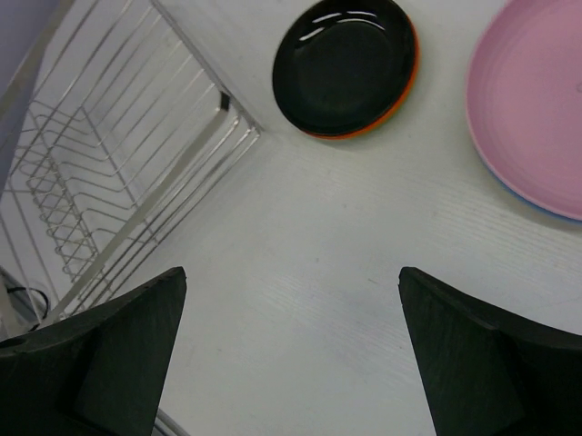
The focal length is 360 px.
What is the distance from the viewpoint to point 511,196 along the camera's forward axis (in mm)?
308

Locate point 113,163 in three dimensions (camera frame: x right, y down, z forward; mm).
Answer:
(-270, -84, 527)

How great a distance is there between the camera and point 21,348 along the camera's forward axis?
0.069 meters

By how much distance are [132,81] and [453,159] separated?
46.4 centimetres

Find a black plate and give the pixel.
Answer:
(344, 66)

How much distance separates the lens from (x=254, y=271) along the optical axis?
1.356 feet

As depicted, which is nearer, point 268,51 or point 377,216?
point 377,216

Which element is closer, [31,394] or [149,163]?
[31,394]

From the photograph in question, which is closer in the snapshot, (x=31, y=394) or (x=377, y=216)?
(x=31, y=394)

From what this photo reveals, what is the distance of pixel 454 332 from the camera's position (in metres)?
0.098

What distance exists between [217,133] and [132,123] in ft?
0.529

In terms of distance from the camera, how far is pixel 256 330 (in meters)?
0.405

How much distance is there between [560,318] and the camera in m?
0.285

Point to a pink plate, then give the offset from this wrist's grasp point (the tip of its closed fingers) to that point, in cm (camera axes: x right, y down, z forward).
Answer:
[536,109], offset (19.6, -11.2, 13.5)

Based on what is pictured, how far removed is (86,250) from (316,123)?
40.7 centimetres

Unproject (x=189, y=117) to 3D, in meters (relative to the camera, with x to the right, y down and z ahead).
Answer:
(-0.141, -0.137, 0.475)

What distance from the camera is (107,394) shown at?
0.087 metres

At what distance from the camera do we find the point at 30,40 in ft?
2.110

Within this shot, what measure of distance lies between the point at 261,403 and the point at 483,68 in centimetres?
39.1
